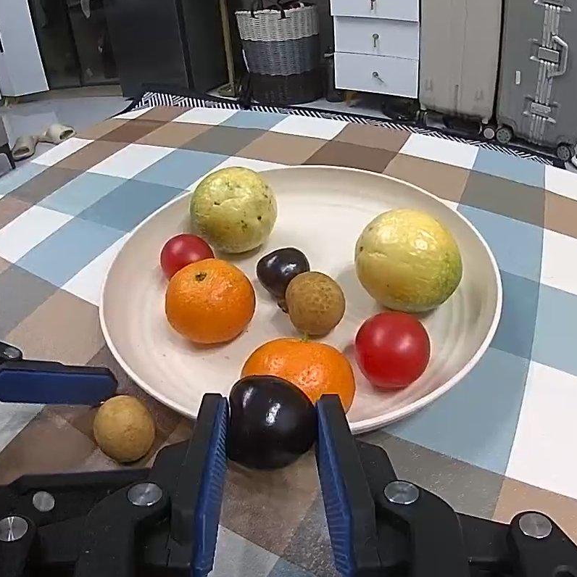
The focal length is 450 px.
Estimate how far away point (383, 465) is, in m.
0.09
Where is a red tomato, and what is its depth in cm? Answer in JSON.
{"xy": [391, 344], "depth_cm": 16.7}
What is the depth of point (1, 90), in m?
2.77
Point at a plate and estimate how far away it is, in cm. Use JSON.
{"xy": [327, 206], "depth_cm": 28.4}
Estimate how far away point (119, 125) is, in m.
0.49
